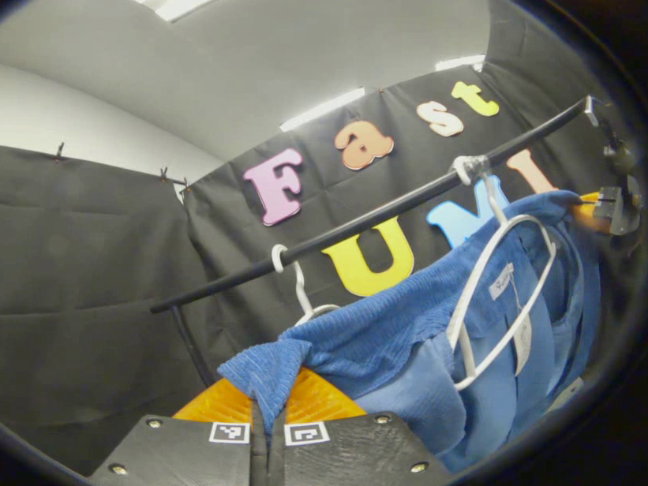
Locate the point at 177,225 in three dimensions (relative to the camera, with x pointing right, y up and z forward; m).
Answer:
(-0.672, 0.088, 1.018)

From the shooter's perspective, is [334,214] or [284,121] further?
[284,121]

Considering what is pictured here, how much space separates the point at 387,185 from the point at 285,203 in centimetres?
42.9

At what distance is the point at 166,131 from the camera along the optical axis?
171.6 centimetres

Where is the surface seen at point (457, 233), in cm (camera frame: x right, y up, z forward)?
(49.8, 3.2, 83.9)

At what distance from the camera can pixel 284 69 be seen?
163.3 centimetres

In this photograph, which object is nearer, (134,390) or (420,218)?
(134,390)

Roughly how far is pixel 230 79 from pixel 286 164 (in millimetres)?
1336

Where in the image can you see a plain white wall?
[24, 112]

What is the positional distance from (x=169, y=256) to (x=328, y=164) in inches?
31.62

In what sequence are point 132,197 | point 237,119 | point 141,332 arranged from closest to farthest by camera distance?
1. point 141,332
2. point 132,197
3. point 237,119

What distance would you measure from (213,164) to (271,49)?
1.376 m

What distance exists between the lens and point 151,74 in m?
1.123

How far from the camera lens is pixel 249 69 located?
1503 mm

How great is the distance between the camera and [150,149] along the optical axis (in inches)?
53.71

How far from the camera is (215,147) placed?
7.681 feet

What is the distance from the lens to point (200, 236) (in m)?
1.042

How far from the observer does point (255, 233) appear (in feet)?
3.402
